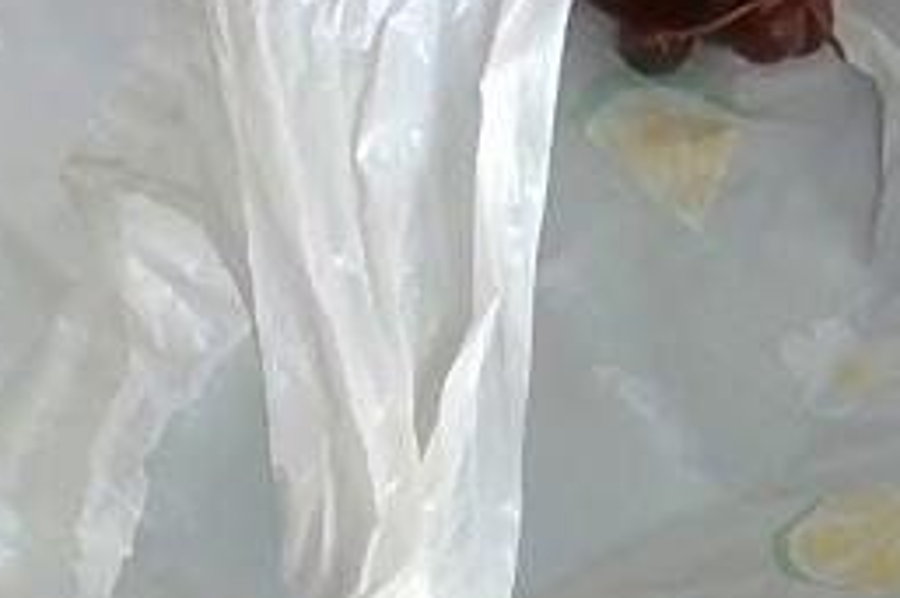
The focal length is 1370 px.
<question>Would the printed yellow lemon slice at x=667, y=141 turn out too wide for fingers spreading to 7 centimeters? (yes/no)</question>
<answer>no</answer>
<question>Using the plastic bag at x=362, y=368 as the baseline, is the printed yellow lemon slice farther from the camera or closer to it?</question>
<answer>farther</answer>
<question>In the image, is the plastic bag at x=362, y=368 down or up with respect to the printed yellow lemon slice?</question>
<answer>down</answer>
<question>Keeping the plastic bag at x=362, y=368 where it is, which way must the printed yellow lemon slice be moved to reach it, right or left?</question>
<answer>left</answer>
